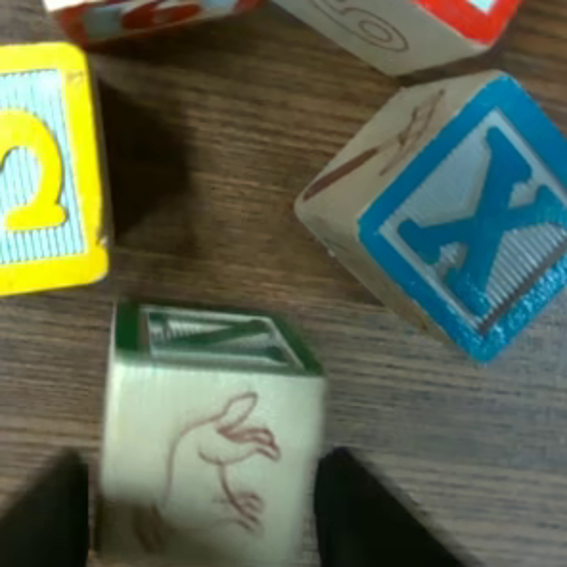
### With x counting up from the image's left edge, would assigning the cream cube at [217, 384]'s x to the blue-faced cube at [460, 209] by mistake give an x that is too large or too small?
too small

### Shifting my gaze from the cream cube at [217, 384] to the blue-faced cube at [460, 209] in this shot, do my eyes move left or right?
right

